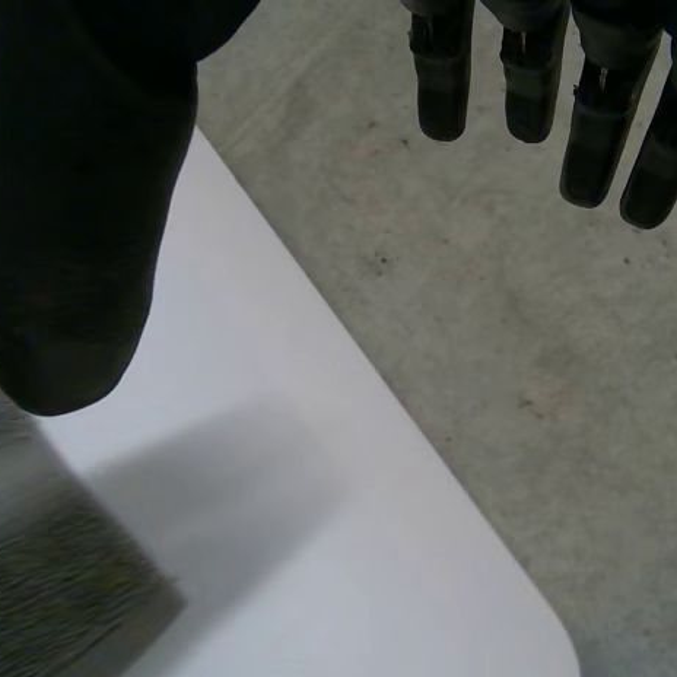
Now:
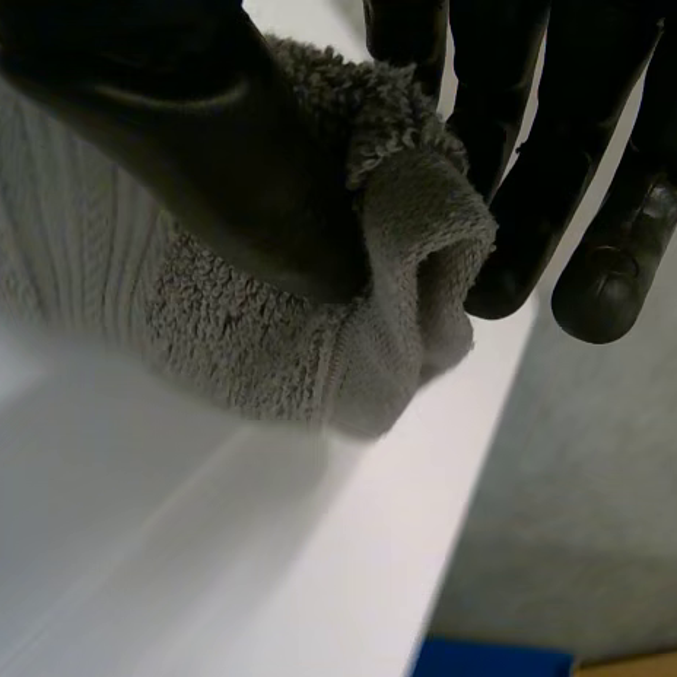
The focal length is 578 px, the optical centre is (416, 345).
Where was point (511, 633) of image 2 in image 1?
out of view
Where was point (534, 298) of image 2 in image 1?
[572, 668]
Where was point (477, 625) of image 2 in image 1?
out of view
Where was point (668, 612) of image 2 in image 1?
out of view
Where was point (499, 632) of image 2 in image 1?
out of view
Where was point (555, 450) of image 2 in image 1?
out of view
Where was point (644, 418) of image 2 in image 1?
out of view
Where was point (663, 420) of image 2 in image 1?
out of view
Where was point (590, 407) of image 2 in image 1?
out of view
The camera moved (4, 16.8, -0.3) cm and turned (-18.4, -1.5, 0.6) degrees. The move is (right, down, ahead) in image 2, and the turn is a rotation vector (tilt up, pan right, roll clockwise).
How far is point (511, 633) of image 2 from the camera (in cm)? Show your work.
Match in image 1: out of view, so can't triangulate
Estimated depth ≈ 95.9 cm
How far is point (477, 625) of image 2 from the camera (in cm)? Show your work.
Match in image 1: out of view, so can't triangulate
Estimated depth ≈ 97.4 cm
